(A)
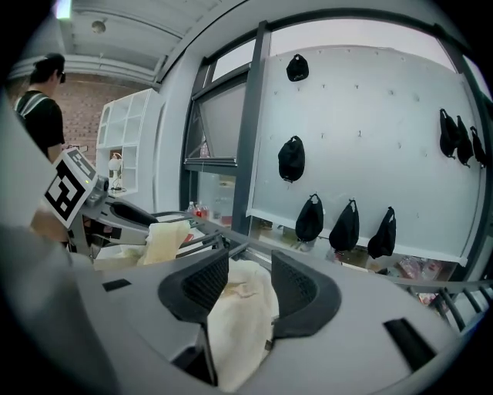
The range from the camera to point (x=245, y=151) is 28.2 inches.
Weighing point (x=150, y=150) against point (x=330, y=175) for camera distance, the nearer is point (x=330, y=175).
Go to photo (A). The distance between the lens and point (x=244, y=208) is 31.0 inches.
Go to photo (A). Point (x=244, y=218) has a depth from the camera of 31.6 inches.
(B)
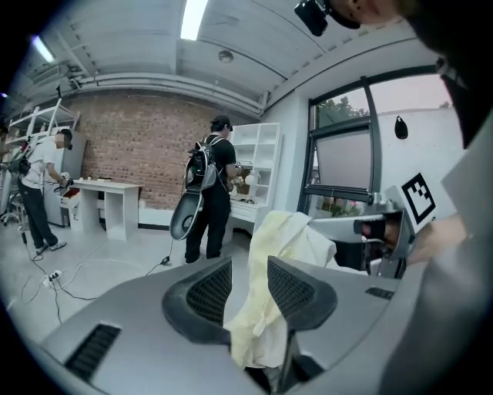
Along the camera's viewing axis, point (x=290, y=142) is 60.0 inches out.
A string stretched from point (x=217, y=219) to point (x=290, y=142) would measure 56.0 inches.
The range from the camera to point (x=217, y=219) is 44.8 inches.
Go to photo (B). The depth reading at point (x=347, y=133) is 43.0 inches.
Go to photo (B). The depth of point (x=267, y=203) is 59.7 inches.
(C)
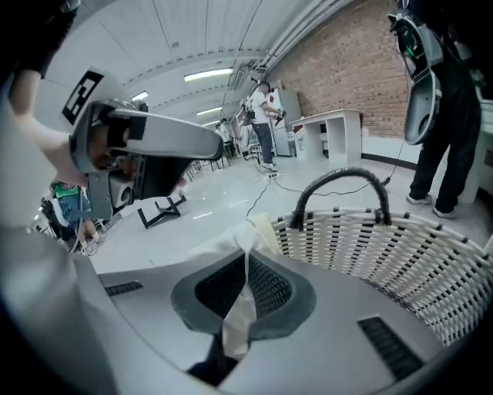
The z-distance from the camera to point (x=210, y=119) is 201.9 inches.
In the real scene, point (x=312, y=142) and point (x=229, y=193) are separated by 72.7 inches, point to point.
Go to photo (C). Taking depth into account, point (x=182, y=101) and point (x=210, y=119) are 66.8 inches apart.
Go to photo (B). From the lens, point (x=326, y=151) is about 55.3 inches away.
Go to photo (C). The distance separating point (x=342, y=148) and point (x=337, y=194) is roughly 50.2 inches.
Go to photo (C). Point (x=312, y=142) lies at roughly 78.8 inches from the camera.
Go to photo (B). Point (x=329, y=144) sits 53.3 inches from the camera.
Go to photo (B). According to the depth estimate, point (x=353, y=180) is 42.3 inches from the camera.
